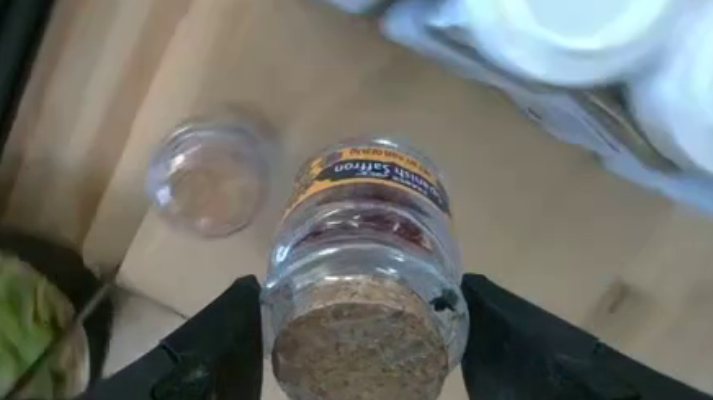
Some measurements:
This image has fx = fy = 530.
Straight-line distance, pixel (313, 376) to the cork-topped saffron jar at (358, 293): two centimetres.
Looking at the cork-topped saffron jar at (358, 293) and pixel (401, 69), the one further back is pixel (401, 69).
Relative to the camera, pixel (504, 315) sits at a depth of nine centimetres.
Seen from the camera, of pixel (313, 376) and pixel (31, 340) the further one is pixel (31, 340).
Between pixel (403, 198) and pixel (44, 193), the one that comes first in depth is pixel (403, 198).
